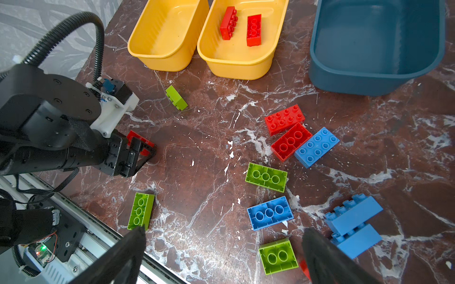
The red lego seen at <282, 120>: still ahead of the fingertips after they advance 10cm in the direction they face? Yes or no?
yes
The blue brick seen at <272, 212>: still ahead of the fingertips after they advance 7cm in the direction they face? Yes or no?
yes
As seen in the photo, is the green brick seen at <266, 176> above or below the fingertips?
above
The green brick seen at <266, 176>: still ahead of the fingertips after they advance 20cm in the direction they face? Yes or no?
no
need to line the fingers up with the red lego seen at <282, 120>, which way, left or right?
right
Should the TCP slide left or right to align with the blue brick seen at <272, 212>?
right
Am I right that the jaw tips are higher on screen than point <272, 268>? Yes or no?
yes
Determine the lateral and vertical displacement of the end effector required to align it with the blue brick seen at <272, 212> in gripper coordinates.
8.5cm right, then 12.2cm down
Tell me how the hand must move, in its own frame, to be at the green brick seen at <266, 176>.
7.9cm right, then 8.5cm down, then 15.9cm forward
